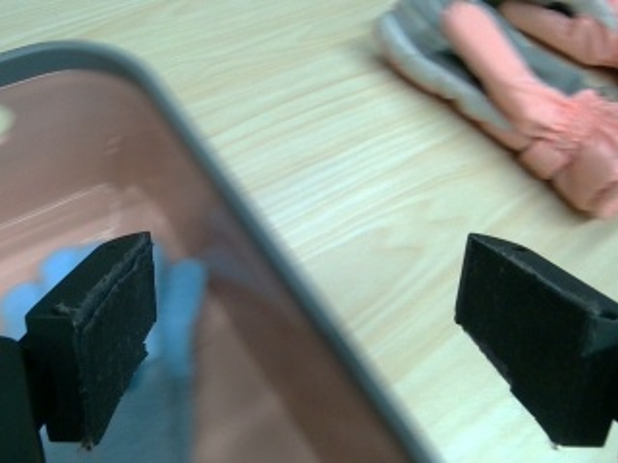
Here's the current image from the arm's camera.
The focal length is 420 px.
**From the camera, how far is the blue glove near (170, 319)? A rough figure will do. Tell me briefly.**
0.19 meters.

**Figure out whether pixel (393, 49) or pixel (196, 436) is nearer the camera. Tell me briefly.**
Should be pixel (196, 436).

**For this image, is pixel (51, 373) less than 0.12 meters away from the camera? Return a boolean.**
True

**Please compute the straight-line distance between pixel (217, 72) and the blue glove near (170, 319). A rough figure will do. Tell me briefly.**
Approximately 0.19 meters.

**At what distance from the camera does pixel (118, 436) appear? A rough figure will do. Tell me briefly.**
About 0.17 meters from the camera.

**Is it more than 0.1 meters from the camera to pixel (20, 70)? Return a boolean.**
True

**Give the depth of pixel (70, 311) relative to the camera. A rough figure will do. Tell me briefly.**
0.06 meters.

